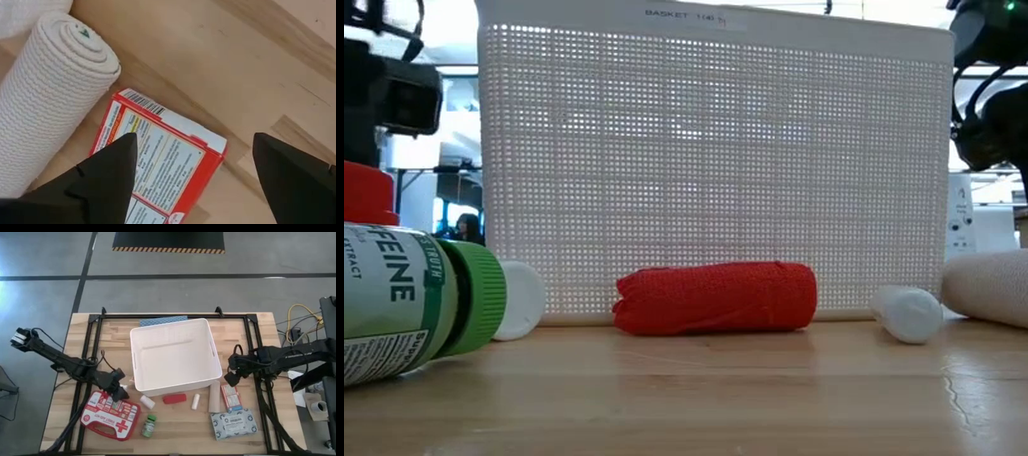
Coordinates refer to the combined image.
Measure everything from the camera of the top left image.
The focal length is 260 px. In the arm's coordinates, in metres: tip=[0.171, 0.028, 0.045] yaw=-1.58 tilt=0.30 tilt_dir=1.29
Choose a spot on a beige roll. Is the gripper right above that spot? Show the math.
Beige roll: at (34, 104)
Going straight down, the gripper lands at: (221, 107)
Offset right in the image ~ -0.097 m
Offset up in the image ~ 0.007 m
Image right, in the arm's axes = (cos(yaw), sin(yaw)) = (cos(-1.58), sin(-1.58)) = (-0.009, -1.000)
Image up, in the arm's axes = (-sin(yaw), cos(yaw)) = (1.000, -0.009)
Move = offset right * image right + offset up * image up = -0.097 * (-0.009, -1.000) + 0.007 * (1.000, -0.009) = (0.008, 0.097) m
Goal = tip + move = (0.171, 0.028) + (0.008, 0.097) = (0.179, 0.125) m
Distance to move = sqrt(0.008**2 + 0.097**2) = 0.097 m
Lined up (within 0.02 m)? 0.097 >= 0.02, so no
